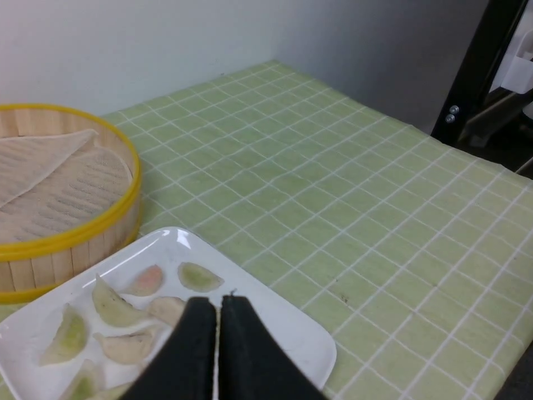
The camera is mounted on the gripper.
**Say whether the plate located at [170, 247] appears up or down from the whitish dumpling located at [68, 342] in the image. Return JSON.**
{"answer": "up"}

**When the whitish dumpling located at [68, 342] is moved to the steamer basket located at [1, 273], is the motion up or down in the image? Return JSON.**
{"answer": "up"}

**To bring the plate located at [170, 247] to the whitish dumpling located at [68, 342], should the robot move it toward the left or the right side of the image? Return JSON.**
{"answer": "left"}

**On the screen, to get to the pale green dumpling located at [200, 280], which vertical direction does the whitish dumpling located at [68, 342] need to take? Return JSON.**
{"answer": "up"}

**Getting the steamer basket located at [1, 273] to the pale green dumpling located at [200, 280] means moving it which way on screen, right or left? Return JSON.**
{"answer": "right"}

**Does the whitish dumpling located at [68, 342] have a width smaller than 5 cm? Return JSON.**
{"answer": true}

